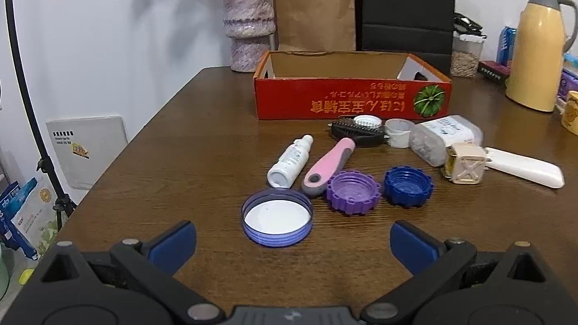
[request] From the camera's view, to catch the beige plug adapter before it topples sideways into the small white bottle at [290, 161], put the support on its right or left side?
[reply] Left.
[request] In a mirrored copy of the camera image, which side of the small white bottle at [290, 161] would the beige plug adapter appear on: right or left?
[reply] Left.
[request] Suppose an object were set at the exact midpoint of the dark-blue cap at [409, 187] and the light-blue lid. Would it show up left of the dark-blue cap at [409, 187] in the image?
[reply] Yes.
